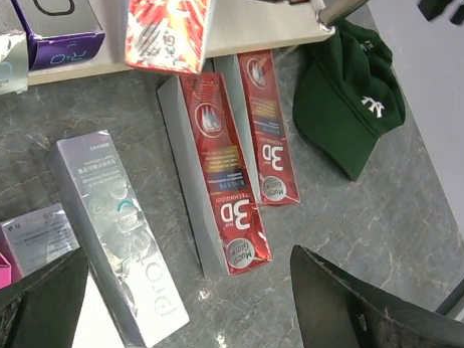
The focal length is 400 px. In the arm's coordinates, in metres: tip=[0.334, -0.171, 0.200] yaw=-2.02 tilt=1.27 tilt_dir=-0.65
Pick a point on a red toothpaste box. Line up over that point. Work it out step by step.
Red toothpaste box: at (232, 246)
Where the gripper would land: (61, 302)
Offset right in the picture ~ 0.141 m
Offset up in the picture ~ 0.053 m
Picture right, in the arm's axes = (cos(yaw), sin(yaw)) = (cos(-2.02), sin(-2.02)) = (-0.434, -0.901)
Picture up, in the arm's axes = (-sin(yaw), cos(yaw)) = (0.901, -0.434)
Move = offset right * picture right + offset up * picture up = 0.141 * (-0.434, -0.901) + 0.053 * (0.901, -0.434) = (-0.013, -0.150) m
Target = tip + move = (0.334, -0.171) + (-0.013, -0.150) = (0.321, -0.321) m
Length of the move = sqrt((-0.013)**2 + (-0.150)**2) = 0.151 m
Lined up already (within 0.02 m)? 0.151 >= 0.02, so no
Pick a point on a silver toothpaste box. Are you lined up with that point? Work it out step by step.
Silver toothpaste box: at (100, 202)
Where the gripper would land: (61, 302)
Offset right in the picture ~ 0.013 m
Offset up in the picture ~ 0.070 m
Picture right, in the arm's axes = (cos(yaw), sin(yaw)) = (cos(-2.02), sin(-2.02)) = (-0.434, -0.901)
Picture up, in the arm's axes = (-sin(yaw), cos(yaw)) = (0.901, -0.434)
Move = offset right * picture right + offset up * picture up = 0.013 * (-0.434, -0.901) + 0.070 * (0.901, -0.434) = (0.057, -0.042) m
Target = tip + move = (0.334, -0.171) + (0.057, -0.042) = (0.391, -0.213) m
Length of the move = sqrt(0.057**2 + (-0.042)**2) = 0.071 m
Lined up (within 0.02 m)? 0.071 >= 0.02, so no
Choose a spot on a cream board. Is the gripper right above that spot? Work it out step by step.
Cream board: at (248, 25)
Where the gripper would land: (61, 302)
Offset right in the picture ~ 0.143 m
Offset up in the picture ~ 0.277 m
Picture right, in the arm's axes = (cos(yaw), sin(yaw)) = (cos(-2.02), sin(-2.02)) = (-0.434, -0.901)
Picture up, in the arm's axes = (-sin(yaw), cos(yaw)) = (0.901, -0.434)
Move = offset right * picture right + offset up * picture up = 0.143 * (-0.434, -0.901) + 0.277 * (0.901, -0.434) = (0.188, -0.249) m
Target = tip + move = (0.334, -0.171) + (0.188, -0.249) = (0.522, -0.420) m
Length of the move = sqrt(0.188**2 + (-0.249)**2) = 0.312 m
Lined up (within 0.02 m)? 0.312 >= 0.02, so no
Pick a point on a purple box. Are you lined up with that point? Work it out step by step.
Purple box: at (58, 18)
Where the gripper would land: (61, 302)
Offset right in the picture ~ -0.046 m
Offset up in the picture ~ 0.158 m
Picture right, in the arm's axes = (cos(yaw), sin(yaw)) = (cos(-2.02), sin(-2.02)) = (-0.434, -0.901)
Picture up, in the arm's axes = (-sin(yaw), cos(yaw)) = (0.901, -0.434)
Move = offset right * picture right + offset up * picture up = -0.046 * (-0.434, -0.901) + 0.158 * (0.901, -0.434) = (0.162, -0.027) m
Target = tip + move = (0.334, -0.171) + (0.162, -0.027) = (0.496, -0.198) m
Length of the move = sqrt(0.162**2 + (-0.027)**2) = 0.164 m
Lined up (within 0.02 m)? 0.164 >= 0.02, so no
